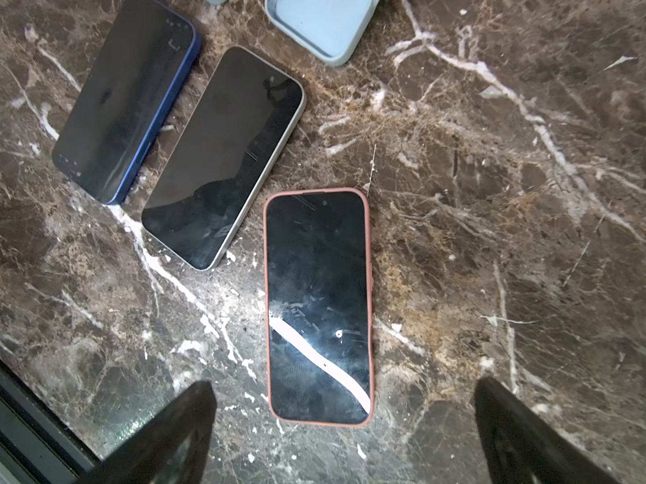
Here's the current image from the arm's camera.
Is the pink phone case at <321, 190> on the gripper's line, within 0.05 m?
yes
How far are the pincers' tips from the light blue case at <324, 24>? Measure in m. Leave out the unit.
0.220
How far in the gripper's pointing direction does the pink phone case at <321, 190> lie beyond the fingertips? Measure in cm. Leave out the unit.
11.8
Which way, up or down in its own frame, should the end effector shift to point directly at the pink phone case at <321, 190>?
up
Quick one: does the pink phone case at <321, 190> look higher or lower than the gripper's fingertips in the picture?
higher
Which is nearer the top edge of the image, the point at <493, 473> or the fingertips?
the fingertips
